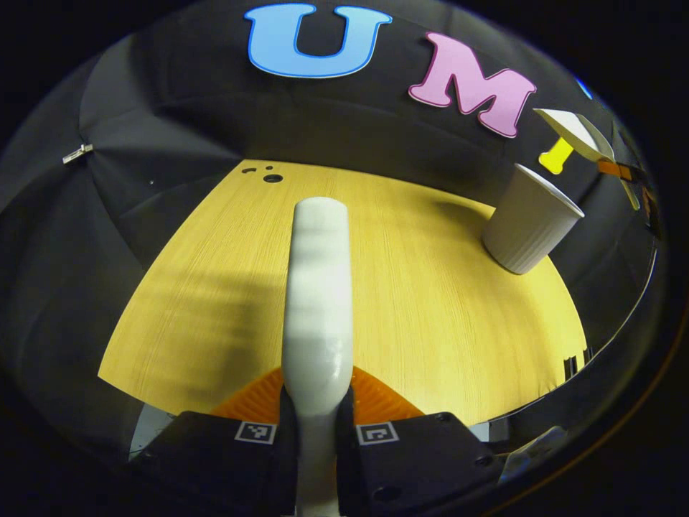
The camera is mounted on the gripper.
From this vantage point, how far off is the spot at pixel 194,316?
Close to 278 mm.
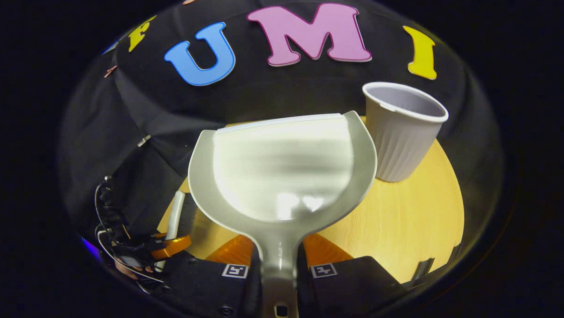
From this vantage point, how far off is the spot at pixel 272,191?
Close to 162 mm.
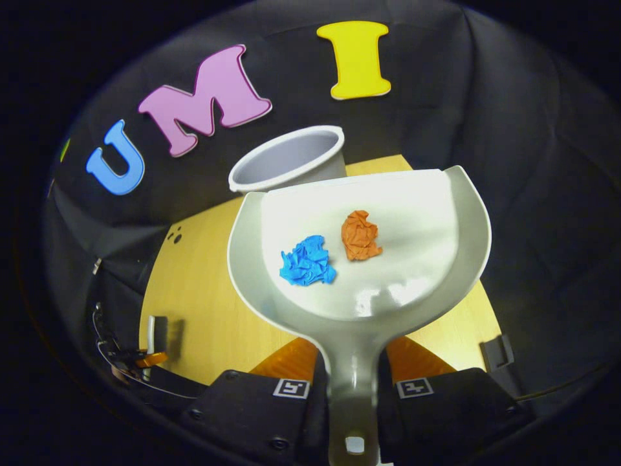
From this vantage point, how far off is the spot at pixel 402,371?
Close to 66 mm.
